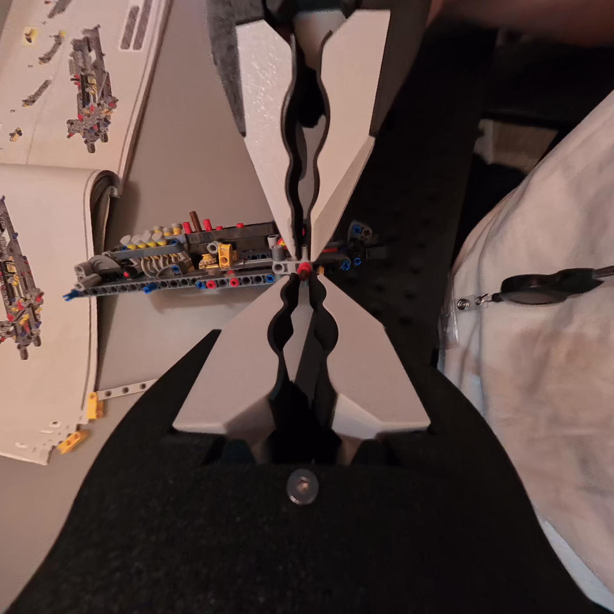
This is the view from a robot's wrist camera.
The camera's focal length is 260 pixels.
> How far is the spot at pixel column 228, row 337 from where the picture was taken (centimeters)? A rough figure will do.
From the look of it, the spot at pixel column 228, row 337 is 9 centimetres from the camera.
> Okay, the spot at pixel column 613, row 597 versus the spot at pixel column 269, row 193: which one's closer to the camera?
Checking the spot at pixel column 613, row 597 against the spot at pixel column 269, row 193, the one with less depth is the spot at pixel column 269, row 193.
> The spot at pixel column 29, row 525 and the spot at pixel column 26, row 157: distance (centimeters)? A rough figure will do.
A straight line from the spot at pixel column 29, row 525 to the spot at pixel column 26, row 157 would be 35 centimetres long.
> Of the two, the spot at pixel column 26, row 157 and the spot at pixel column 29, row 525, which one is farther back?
Measured from the camera, the farther of the spot at pixel column 26, row 157 and the spot at pixel column 29, row 525 is the spot at pixel column 26, row 157.
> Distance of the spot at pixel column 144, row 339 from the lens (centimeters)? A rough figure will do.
From the look of it, the spot at pixel column 144, row 339 is 24 centimetres from the camera.
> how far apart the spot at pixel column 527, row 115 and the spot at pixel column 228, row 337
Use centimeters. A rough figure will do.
From the spot at pixel column 527, row 115 to the spot at pixel column 228, row 337 it is 36 centimetres.
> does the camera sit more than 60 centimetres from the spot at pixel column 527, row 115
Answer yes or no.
no
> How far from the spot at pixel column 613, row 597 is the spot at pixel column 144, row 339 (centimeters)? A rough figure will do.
A straight line from the spot at pixel column 144, row 339 to the spot at pixel column 613, row 597 would be 39 centimetres long.
